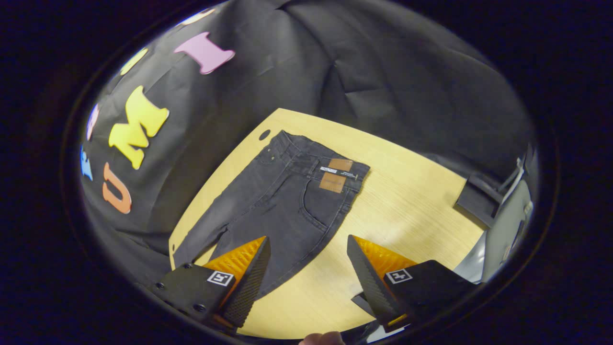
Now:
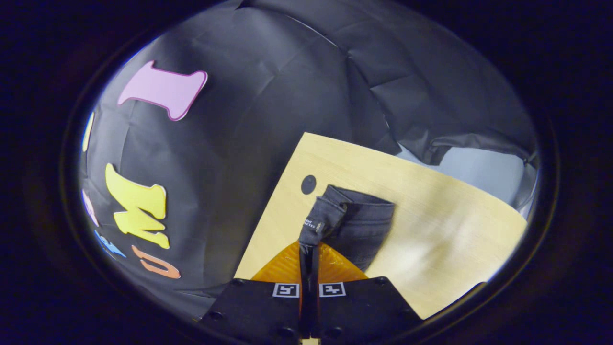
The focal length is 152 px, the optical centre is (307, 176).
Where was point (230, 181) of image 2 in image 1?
[212, 125]
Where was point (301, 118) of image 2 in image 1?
[279, 99]
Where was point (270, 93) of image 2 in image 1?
[267, 76]
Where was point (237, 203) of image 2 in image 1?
[209, 145]
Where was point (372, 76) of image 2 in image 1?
[349, 83]
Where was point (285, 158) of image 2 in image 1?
[257, 123]
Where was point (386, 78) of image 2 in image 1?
[360, 88]
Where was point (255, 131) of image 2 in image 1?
[245, 97]
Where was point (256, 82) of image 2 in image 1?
[261, 66]
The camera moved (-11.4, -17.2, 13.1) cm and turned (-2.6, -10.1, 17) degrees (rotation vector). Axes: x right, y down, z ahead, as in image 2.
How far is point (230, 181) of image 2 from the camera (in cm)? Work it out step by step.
Same point in image 1: (212, 125)
Lens distortion: too large to triangulate
Estimated depth: about 43.9 cm
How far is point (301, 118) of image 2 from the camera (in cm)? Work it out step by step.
Same point in image 1: (279, 99)
Lens distortion: too large to triangulate
Estimated depth: about 48.6 cm
